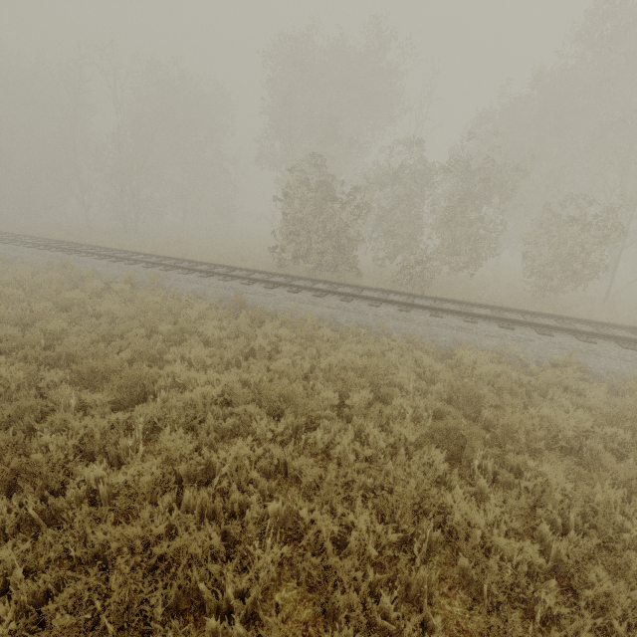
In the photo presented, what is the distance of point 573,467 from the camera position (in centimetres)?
498

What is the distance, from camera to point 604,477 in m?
4.24

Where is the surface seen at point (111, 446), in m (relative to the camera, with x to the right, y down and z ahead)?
(-2.99, 1.85, 4.61)

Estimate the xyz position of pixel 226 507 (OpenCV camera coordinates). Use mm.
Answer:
(-1080, 2213, 3736)

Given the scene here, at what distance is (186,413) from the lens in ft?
16.7

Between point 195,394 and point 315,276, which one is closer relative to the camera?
point 195,394

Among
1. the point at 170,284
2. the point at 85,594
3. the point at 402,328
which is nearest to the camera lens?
the point at 85,594

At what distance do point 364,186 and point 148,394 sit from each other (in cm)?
1273

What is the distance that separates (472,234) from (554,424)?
39.1ft

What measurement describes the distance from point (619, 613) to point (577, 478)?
7.21 ft

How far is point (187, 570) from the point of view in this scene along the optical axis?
9.82 ft

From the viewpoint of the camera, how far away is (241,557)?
11.0 ft

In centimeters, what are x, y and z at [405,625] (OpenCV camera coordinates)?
(79, 279, 290)

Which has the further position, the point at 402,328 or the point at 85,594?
the point at 402,328

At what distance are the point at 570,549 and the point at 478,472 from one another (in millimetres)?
1140

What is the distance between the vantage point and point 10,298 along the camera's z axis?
376 inches

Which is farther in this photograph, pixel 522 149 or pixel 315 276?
pixel 522 149

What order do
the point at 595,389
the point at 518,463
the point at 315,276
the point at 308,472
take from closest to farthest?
the point at 308,472, the point at 518,463, the point at 595,389, the point at 315,276

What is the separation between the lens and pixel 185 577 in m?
2.90

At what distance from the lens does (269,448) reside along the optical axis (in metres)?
4.52

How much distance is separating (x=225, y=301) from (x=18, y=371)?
595cm

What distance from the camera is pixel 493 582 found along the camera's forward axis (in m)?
3.30
